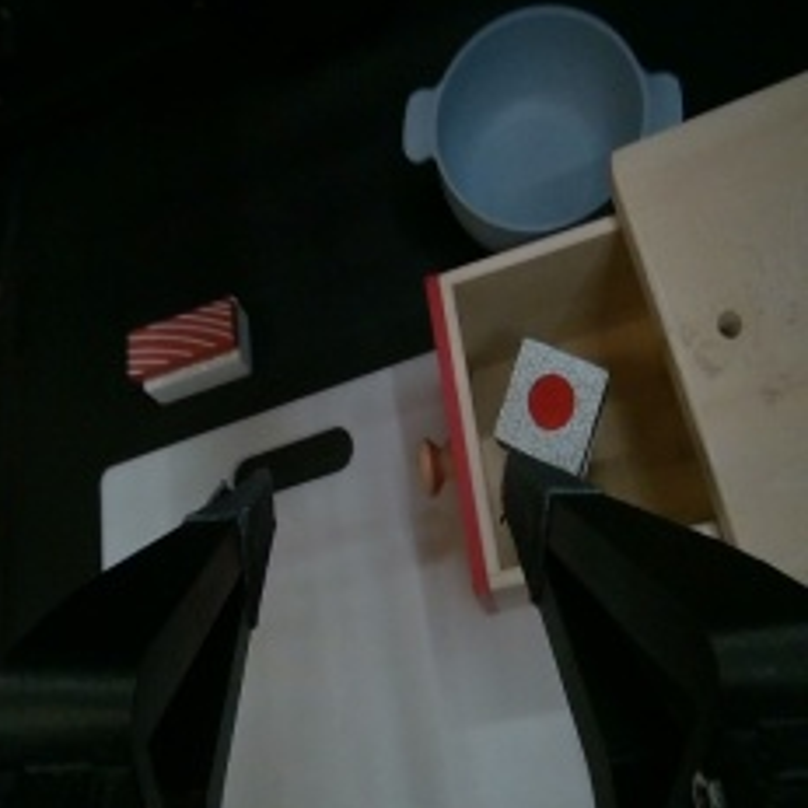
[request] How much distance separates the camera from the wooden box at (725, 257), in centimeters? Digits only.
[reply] 23.0
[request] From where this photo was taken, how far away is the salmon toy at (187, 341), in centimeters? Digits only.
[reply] 38.6
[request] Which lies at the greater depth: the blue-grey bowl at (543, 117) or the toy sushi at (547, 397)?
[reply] blue-grey bowl
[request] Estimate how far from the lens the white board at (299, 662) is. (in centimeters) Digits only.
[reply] 33.5
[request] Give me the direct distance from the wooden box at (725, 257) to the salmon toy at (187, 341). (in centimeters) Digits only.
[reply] 32.0
